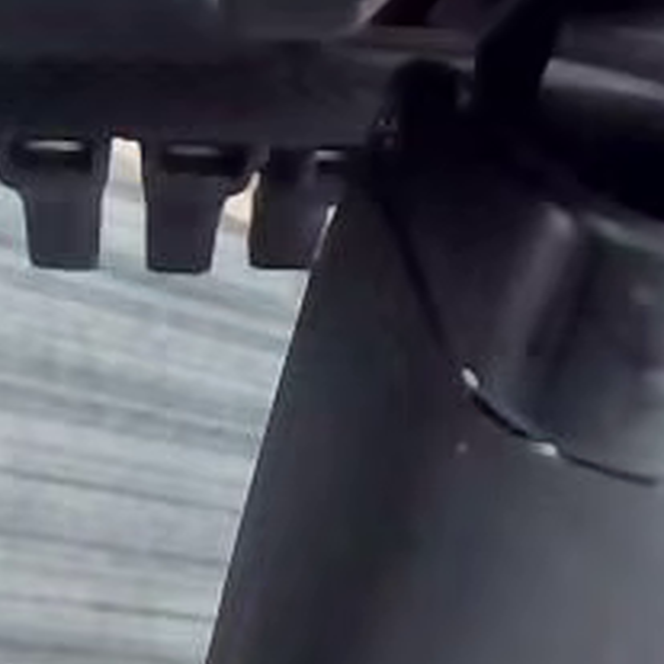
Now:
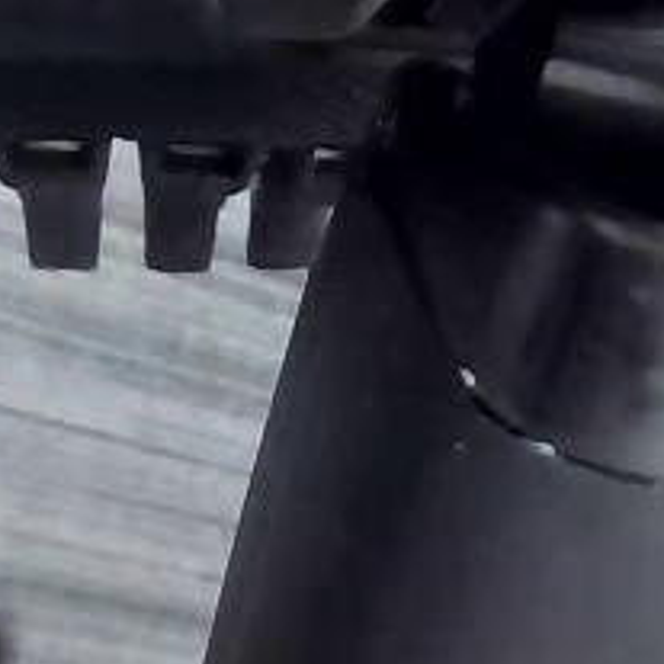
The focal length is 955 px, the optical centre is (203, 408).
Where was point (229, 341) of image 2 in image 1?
[108, 356]
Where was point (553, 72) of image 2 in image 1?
on the gripper
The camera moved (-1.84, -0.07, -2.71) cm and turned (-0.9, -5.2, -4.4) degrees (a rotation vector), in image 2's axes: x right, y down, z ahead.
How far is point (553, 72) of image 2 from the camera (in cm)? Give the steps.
In image 1: it moves with the camera, so can't triangulate
Depth ≈ 4.7 cm
